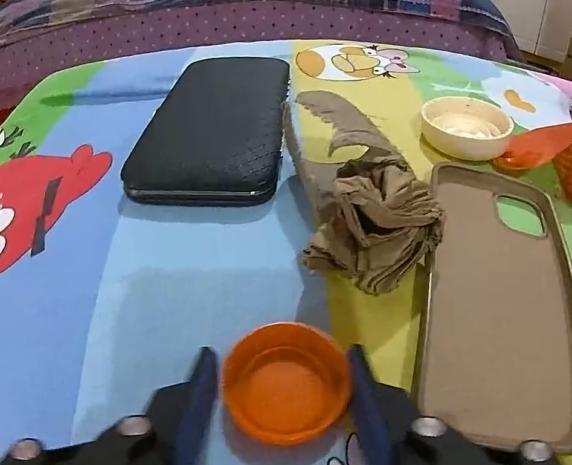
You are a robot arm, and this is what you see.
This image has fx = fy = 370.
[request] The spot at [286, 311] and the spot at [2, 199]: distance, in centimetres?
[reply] 19.6cm.
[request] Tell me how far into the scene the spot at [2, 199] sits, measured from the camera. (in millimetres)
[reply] 189mm.
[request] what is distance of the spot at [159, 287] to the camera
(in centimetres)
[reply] 14.5cm.
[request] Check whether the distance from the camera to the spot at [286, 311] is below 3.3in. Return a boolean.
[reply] False
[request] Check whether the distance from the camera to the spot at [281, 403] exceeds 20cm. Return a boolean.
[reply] False
